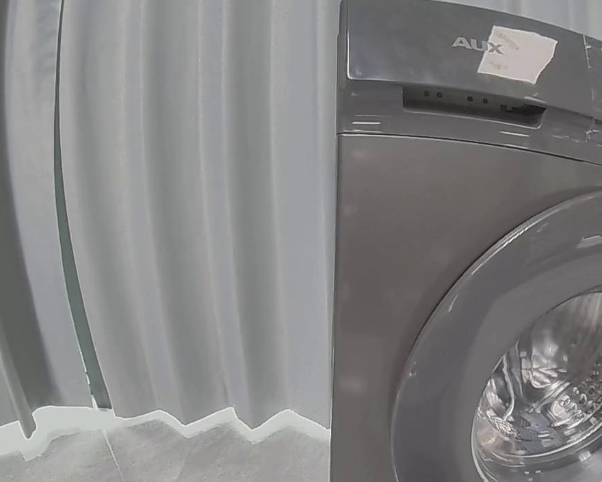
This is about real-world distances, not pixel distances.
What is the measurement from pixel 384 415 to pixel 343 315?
0.116 meters

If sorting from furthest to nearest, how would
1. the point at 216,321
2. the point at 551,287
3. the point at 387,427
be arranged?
1. the point at 216,321
2. the point at 387,427
3. the point at 551,287

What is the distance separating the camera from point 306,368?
0.867 meters

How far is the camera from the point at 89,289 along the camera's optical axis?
86.5 centimetres

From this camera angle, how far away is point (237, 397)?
0.888 meters

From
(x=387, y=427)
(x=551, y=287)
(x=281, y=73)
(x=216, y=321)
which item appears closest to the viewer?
(x=551, y=287)

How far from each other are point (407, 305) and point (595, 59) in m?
0.288

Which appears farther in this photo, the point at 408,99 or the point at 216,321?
the point at 216,321

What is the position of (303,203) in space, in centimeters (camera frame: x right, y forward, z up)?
(0.5, 81.3, 8.5)

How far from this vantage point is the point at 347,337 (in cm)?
32.0

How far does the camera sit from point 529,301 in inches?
10.63

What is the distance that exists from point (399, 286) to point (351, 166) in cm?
11.1

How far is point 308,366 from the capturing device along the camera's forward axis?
865 millimetres

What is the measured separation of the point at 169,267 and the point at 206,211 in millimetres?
162

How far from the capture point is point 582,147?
0.264 m

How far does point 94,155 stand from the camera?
0.830m

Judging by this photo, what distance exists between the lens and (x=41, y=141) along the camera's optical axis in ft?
2.700

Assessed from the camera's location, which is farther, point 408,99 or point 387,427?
point 387,427

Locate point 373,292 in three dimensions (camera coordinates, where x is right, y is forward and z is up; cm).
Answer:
(6.4, 31.1, -4.4)

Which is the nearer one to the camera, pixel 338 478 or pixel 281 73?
pixel 338 478

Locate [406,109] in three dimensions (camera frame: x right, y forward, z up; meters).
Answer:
(0.082, 0.285, 0.109)

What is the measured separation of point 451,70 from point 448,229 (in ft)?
0.428

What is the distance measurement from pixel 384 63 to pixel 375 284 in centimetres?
18.3
